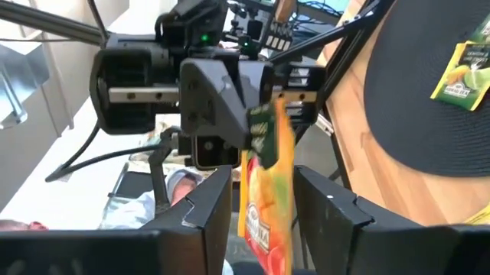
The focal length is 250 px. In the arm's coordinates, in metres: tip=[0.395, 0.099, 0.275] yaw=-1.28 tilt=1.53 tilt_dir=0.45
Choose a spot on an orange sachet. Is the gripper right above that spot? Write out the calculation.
Orange sachet: at (267, 190)
Where the gripper would land: (268, 179)
Offset right in the picture ≈ -0.005 m
Offset up in the picture ≈ -0.003 m
Picture right, in the arm's axes = (cos(yaw), sin(yaw)) = (cos(-1.28), sin(-1.28)) = (0.287, -0.958)
Picture up, in the arm's axes = (-sin(yaw), cos(yaw)) = (0.958, 0.287)
Move = offset right · picture right + offset up · picture up = -0.005 · (0.287, -0.958) + (-0.003) · (0.958, 0.287) = (-0.004, 0.004) m
New position = tip + move = (0.395, 0.099) + (-0.004, 0.004) = (0.391, 0.103) m
Distance to move = √((-0.004)² + 0.004²) = 0.006 m
Lined up (within 0.02 m)? 0.006 < 0.02, so yes
